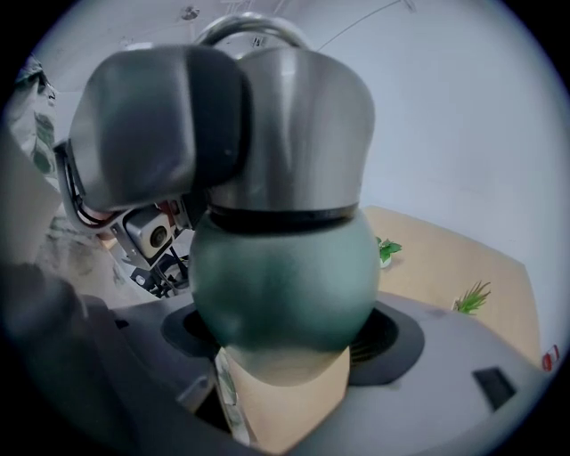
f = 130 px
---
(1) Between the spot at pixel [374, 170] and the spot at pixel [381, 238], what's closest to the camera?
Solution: the spot at pixel [381, 238]
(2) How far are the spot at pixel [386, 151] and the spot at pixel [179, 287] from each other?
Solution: about 246.8 cm
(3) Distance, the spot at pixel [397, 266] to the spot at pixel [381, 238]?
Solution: about 18.3 cm
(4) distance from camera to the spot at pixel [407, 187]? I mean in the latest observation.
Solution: about 64.4 cm
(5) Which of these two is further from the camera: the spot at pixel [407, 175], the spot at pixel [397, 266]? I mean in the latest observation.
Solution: the spot at pixel [407, 175]
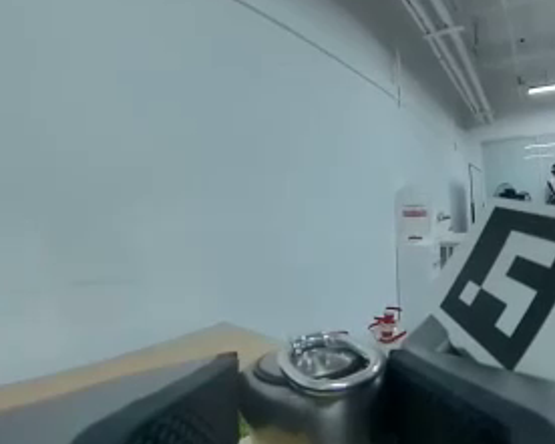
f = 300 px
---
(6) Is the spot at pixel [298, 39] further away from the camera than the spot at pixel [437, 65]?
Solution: no
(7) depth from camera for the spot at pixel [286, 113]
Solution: about 150.4 cm
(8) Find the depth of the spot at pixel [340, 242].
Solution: about 184.2 cm
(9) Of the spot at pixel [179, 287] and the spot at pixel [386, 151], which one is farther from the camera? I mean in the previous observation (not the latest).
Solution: the spot at pixel [179, 287]
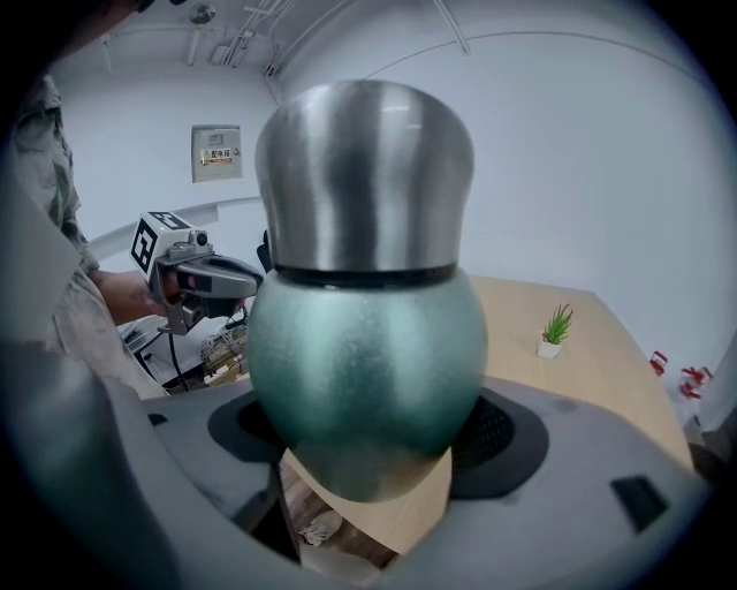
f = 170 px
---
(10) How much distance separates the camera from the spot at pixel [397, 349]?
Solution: about 4.9 cm
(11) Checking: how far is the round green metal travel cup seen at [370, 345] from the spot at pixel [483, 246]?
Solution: about 102.5 cm
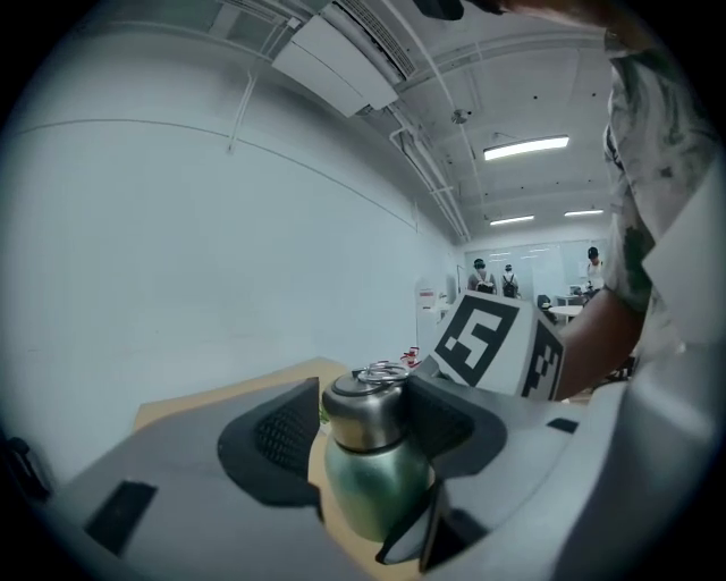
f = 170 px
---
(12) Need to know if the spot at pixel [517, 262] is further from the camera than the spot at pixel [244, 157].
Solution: yes
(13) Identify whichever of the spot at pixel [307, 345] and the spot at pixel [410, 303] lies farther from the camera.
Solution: the spot at pixel [410, 303]
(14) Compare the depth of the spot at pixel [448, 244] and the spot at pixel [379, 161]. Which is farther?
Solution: the spot at pixel [448, 244]
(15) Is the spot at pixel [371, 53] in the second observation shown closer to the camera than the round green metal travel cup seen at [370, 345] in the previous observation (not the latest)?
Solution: no
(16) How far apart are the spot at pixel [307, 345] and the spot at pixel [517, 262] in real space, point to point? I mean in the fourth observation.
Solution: about 631.4 cm
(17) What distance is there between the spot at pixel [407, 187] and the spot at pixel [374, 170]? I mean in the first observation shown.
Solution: about 25.9 cm
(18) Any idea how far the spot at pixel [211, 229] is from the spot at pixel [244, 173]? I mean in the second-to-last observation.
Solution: about 65.4 cm
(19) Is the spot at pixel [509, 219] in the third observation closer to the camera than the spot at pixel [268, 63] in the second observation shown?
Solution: yes
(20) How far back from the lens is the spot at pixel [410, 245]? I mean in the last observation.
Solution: about 254.3 cm
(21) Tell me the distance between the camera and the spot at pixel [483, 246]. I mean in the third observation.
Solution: about 82.6 cm
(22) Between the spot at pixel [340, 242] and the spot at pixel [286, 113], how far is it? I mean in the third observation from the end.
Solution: about 84.1 cm
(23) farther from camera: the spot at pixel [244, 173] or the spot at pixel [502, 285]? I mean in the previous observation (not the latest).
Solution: the spot at pixel [244, 173]
